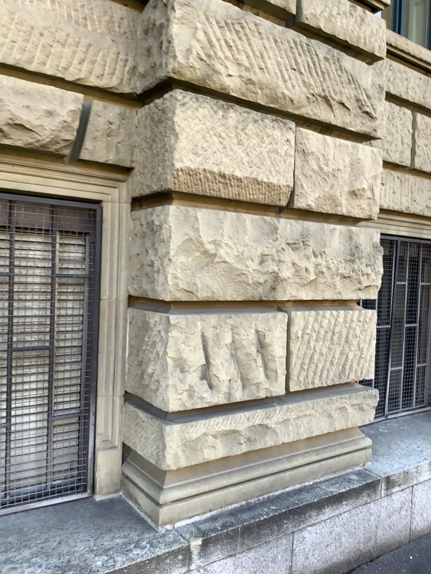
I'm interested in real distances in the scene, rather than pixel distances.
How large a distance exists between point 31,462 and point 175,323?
1101 millimetres

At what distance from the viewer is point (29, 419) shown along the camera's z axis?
8.07ft

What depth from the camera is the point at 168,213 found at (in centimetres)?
223

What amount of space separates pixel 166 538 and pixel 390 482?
1.55 metres

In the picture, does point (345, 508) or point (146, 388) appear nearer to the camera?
point (146, 388)

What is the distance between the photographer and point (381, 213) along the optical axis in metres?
3.75

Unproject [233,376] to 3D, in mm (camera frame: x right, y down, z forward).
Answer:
(94, 480, 2387)

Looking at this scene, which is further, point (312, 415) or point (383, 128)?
point (383, 128)

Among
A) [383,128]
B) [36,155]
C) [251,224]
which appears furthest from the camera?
[383,128]

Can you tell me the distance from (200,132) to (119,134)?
468 mm

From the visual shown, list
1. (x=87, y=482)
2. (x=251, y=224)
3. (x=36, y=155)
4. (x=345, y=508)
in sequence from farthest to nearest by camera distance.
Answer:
1. (x=345, y=508)
2. (x=87, y=482)
3. (x=251, y=224)
4. (x=36, y=155)

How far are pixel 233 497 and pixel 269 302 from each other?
1.02 meters

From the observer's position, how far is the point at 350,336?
2945 mm

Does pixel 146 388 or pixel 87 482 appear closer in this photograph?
pixel 146 388

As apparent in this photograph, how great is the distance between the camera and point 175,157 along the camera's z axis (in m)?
2.17

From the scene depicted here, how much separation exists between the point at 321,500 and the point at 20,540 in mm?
1550

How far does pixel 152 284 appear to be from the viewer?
2287 millimetres

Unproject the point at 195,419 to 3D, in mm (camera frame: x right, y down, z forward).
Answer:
(-93, 667, 2299)

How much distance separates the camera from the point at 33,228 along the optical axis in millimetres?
2377

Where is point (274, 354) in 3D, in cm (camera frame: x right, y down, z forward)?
(32, 39, 256)

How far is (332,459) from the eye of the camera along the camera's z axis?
9.44 ft

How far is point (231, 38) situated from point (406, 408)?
358 cm

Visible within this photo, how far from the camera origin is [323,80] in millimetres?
2688
